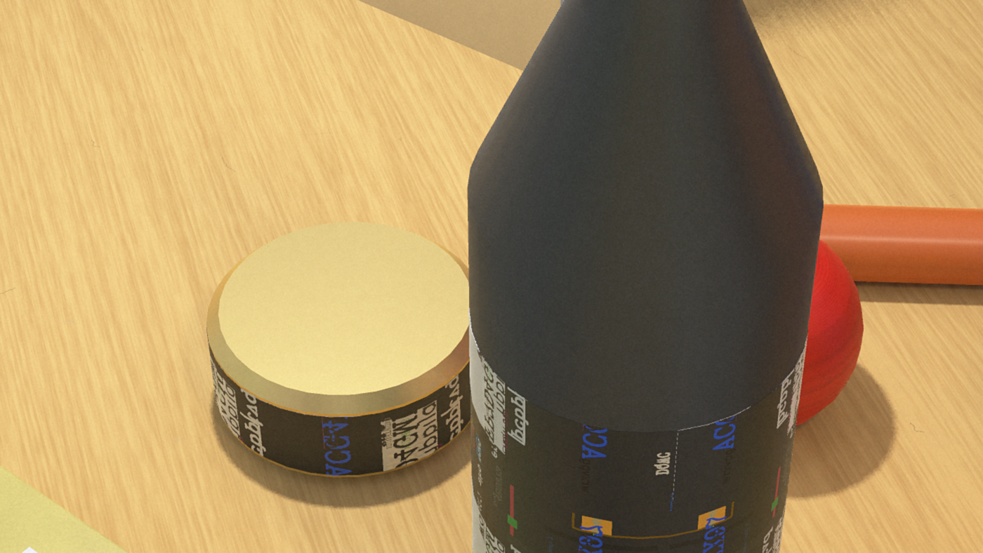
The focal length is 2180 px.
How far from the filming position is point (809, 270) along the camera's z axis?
46.0cm

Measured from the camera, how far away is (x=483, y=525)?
20.36 inches

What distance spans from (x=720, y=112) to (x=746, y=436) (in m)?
0.081

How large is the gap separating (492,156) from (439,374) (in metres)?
0.194

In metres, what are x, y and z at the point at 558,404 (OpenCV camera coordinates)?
(0.014, 0.027, 0.463)

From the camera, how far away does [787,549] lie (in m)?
0.633

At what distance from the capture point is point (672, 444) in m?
0.464

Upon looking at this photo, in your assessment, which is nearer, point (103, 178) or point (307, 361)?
point (307, 361)

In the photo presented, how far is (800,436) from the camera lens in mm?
666

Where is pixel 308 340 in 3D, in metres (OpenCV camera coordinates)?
(-0.054, 0.019, 0.648)

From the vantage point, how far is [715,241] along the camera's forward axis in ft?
1.426

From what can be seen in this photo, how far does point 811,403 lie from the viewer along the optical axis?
0.640 m

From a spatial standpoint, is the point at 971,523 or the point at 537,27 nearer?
the point at 971,523

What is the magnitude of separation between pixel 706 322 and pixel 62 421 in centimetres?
29.2

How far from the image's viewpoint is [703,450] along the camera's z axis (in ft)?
1.536

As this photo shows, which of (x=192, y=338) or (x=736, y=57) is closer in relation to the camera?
(x=736, y=57)

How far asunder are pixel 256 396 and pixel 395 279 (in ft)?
0.198
